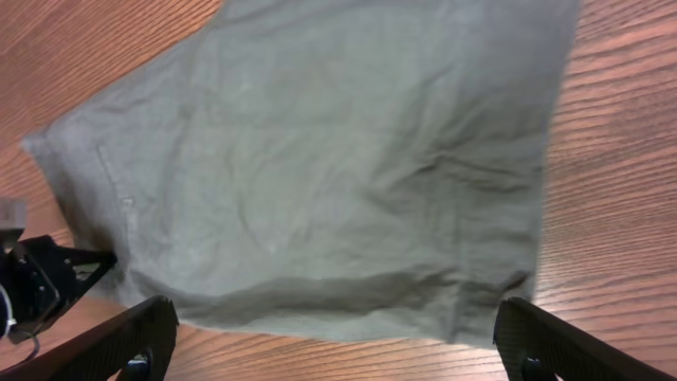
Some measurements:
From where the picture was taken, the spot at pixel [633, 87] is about 210 mm away.
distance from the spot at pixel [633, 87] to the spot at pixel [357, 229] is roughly 213 mm
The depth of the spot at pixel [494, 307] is 279 mm.
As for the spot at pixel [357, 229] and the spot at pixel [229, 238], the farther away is the spot at pixel [229, 238].
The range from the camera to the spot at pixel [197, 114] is 326 mm.
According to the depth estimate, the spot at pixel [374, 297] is 316 mm from the camera.
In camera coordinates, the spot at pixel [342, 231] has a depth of 308 mm.
